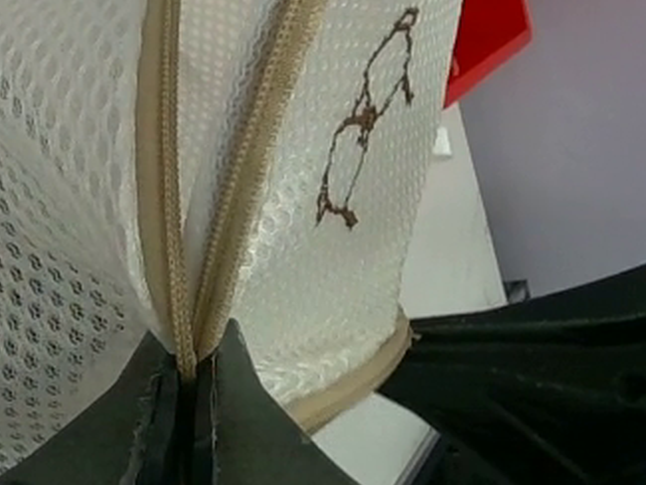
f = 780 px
What depth would a depth sensor at the camera report for point (4,100), in cm?
14.3

What is the depth value of point (116,454), in cm?
8.2

If I'm looking through this camera, how far away is point (175,352), in cm?
11.6

If you measured straight from point (173,243) to point (517,4) with a ruler, what would you get, in cm?
68.2

Camera distance of point (517,4), in cm?
73.1

